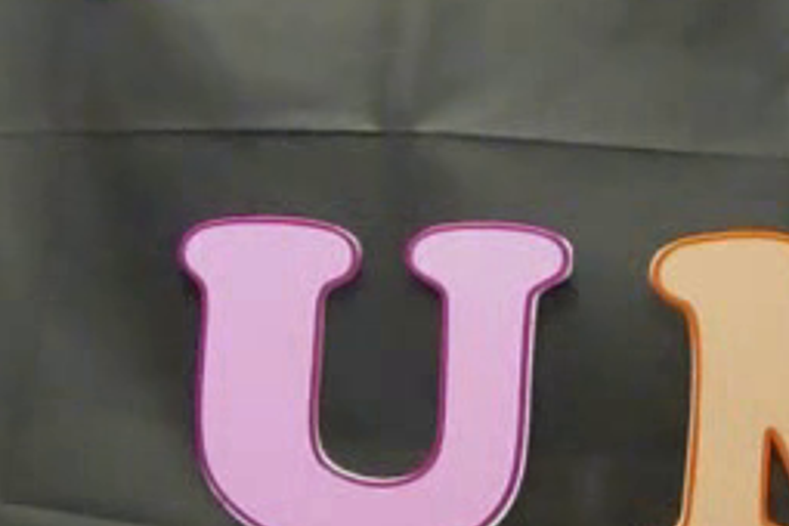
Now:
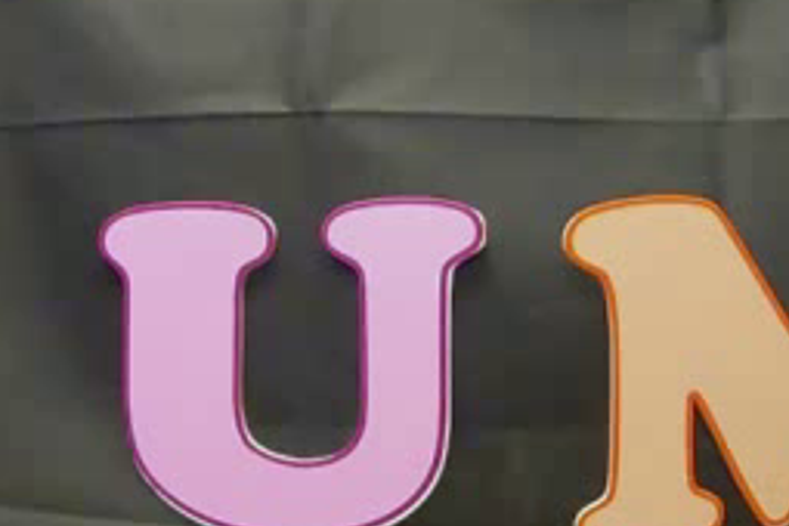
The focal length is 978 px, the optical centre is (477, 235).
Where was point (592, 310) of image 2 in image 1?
[674, 343]
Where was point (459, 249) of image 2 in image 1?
[544, 276]
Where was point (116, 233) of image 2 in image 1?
[196, 245]
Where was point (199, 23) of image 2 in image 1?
[289, 37]
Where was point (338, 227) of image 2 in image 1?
[423, 249]
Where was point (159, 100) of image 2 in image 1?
[246, 113]
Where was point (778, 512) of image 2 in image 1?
out of view
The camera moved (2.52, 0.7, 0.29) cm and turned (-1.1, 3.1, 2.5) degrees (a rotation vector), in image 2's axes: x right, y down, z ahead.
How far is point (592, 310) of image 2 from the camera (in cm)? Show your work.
Match in image 1: (674, 343)
Lens distortion: too large to triangulate
Depth ≈ 70.9 cm
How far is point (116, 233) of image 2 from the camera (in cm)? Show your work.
Match in image 1: (196, 245)
Lens distortion: too large to triangulate
Depth ≈ 75.8 cm
